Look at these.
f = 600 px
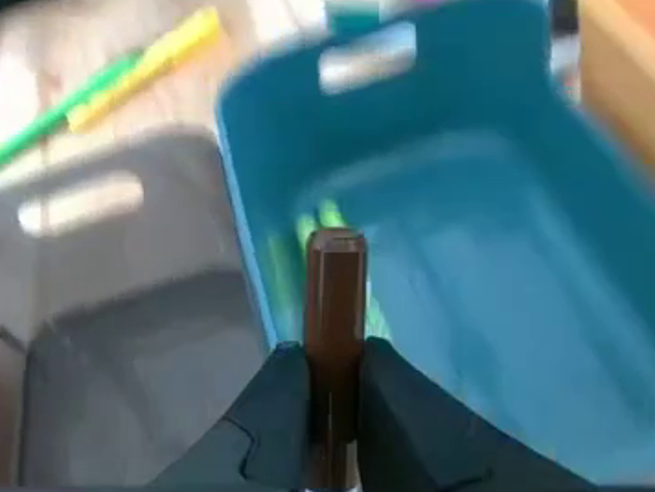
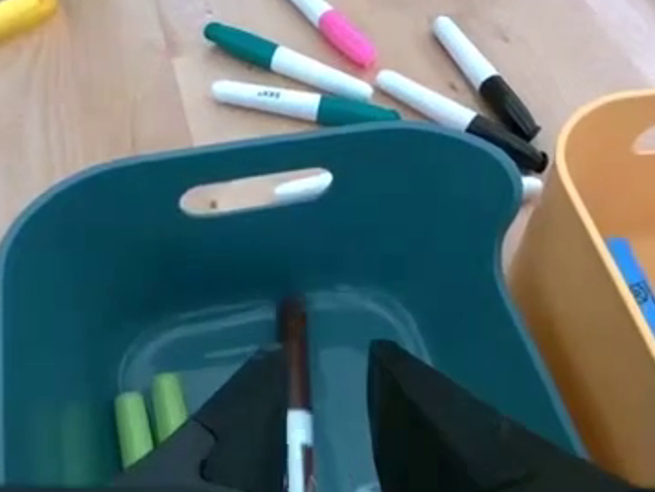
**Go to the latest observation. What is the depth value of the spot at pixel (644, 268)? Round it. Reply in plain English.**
The spot at pixel (644, 268) sits 25 centimeters from the camera.

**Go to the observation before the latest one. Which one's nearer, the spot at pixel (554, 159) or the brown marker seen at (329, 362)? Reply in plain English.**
Of the brown marker seen at (329, 362) and the spot at pixel (554, 159), the one nearer the lens is the brown marker seen at (329, 362).

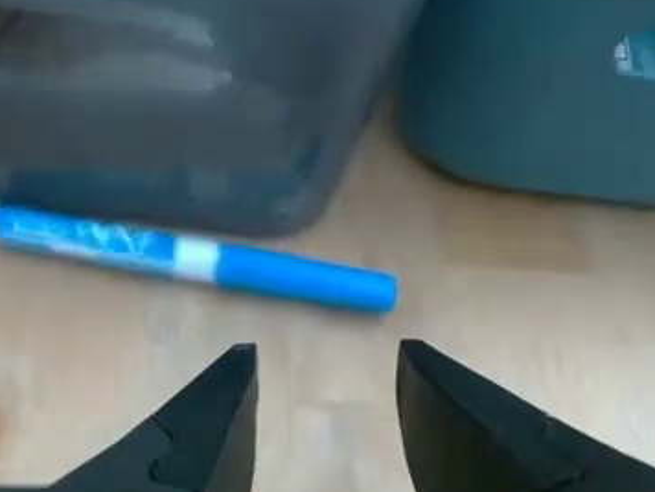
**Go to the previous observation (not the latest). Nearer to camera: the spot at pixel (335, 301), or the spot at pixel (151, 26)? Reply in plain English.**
Of the spot at pixel (335, 301) and the spot at pixel (151, 26), the lower depth value goes to the spot at pixel (335, 301).

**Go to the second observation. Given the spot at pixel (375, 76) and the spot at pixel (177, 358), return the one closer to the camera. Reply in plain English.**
Comparing how far the spot at pixel (375, 76) and the spot at pixel (177, 358) are from the camera, the nearer is the spot at pixel (177, 358).

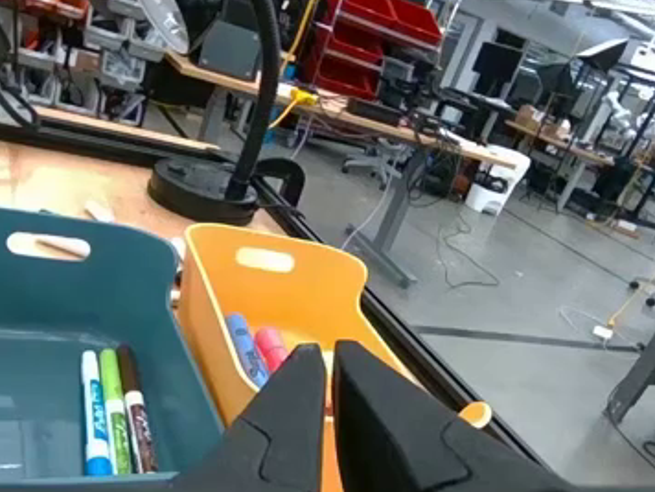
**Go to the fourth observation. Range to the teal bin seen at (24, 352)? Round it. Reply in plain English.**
The teal bin seen at (24, 352) sits 33 centimeters from the camera.

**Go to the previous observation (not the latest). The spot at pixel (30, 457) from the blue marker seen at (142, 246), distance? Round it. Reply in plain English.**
The blue marker seen at (142, 246) lies at a distance from the spot at pixel (30, 457) of about 6 centimeters.

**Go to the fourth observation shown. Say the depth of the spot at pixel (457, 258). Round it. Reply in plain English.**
Measured from the camera, the spot at pixel (457, 258) is 397 centimeters away.

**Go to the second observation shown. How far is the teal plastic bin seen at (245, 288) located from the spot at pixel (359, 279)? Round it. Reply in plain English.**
Measured point to point, the teal plastic bin seen at (245, 288) and the spot at pixel (359, 279) are 4 centimeters apart.

